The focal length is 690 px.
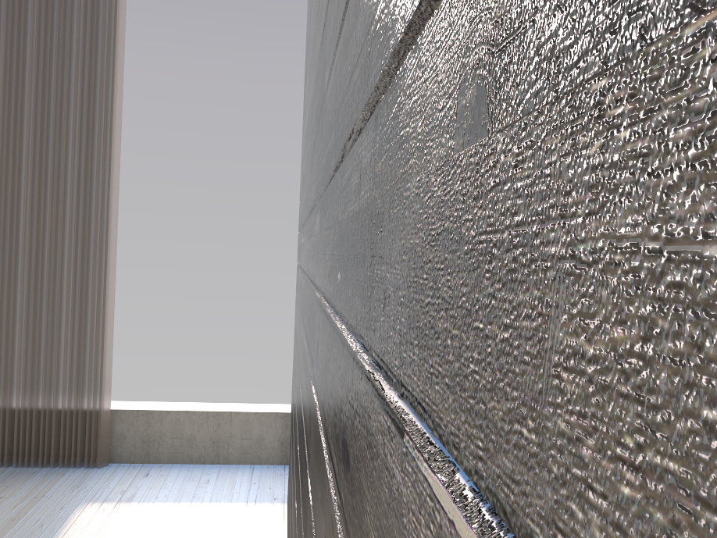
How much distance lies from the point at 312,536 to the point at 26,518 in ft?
7.65

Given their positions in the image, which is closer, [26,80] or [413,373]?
[413,373]

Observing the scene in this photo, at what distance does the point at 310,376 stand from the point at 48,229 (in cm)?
262

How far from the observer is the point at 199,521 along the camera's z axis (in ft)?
8.85

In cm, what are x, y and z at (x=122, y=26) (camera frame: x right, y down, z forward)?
(-112, -115, 326)

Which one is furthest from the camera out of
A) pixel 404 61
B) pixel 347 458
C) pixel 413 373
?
pixel 347 458

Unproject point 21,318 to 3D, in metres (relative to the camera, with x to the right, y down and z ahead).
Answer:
(-1.56, 0.23, 3.22)

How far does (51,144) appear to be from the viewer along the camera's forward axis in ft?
10.5

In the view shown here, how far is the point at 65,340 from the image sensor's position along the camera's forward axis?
10.6ft

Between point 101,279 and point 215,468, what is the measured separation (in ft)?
3.45

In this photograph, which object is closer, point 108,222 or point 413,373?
point 413,373

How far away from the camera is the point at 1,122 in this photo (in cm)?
318

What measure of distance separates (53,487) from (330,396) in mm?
2870

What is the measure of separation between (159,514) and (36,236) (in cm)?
141

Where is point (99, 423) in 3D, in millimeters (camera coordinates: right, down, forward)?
(-1217, 727, 3267)

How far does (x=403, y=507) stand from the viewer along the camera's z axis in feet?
0.73

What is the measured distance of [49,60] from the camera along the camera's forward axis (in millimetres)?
3202

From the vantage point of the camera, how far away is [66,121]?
322 centimetres

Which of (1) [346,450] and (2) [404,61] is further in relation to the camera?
(1) [346,450]

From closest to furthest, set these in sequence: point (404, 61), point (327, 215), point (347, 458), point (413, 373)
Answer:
point (413, 373) → point (404, 61) → point (347, 458) → point (327, 215)

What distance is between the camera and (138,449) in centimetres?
337

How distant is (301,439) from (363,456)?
992 mm

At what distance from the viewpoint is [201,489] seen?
3.04 m
